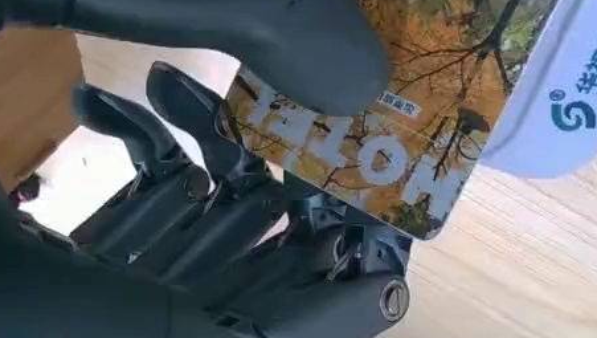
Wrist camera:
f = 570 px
Measured from the camera, the closer of the point at (575, 284) and the point at (89, 65) is the point at (575, 284).
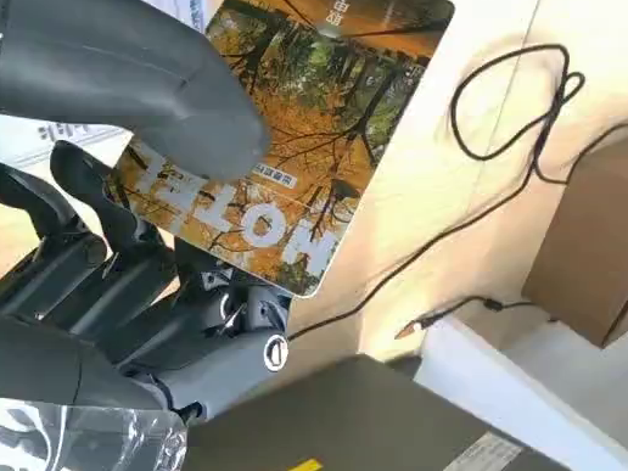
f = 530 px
Measured from the camera, the closer of the point at (491, 444) and the point at (543, 139) is the point at (491, 444).
